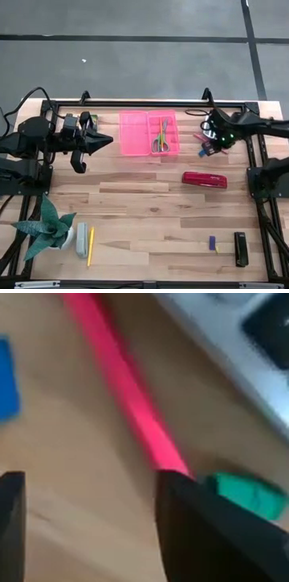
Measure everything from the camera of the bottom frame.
Any idea how far the spot at pixel <216, 314> is from the spot at pixel <284, 478>? (Unit: inches) No need to be exact.
From the spot at pixel <216, 314> to the spot at pixel <284, 478> it is 2 inches.
What is the distance between the camera and the spot at pixel <32, 476>? (Unit: inches) No need to be exact.
From where the picture was taken, the spot at pixel <32, 476> is about 5 inches away.
The spot at pixel <58, 382> and the spot at pixel <245, 538>: distance? (Unit: inches) No need to be exact.
The real-world distance between the spot at pixel <58, 382> and the spot at pixel <245, 538> is approximately 3 inches.
